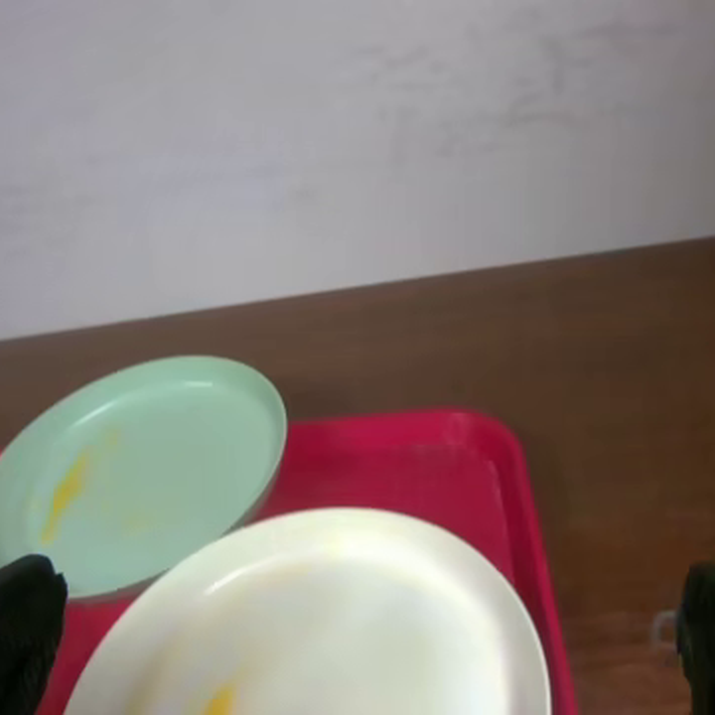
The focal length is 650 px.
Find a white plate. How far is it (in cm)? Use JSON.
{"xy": [334, 616], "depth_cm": 29.0}
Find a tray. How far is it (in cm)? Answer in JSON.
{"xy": [431, 467], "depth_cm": 37.6}
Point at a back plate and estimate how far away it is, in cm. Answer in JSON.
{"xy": [136, 467], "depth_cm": 40.3}
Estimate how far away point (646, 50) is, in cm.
52.2
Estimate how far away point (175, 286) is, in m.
0.64
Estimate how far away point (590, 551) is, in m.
0.30
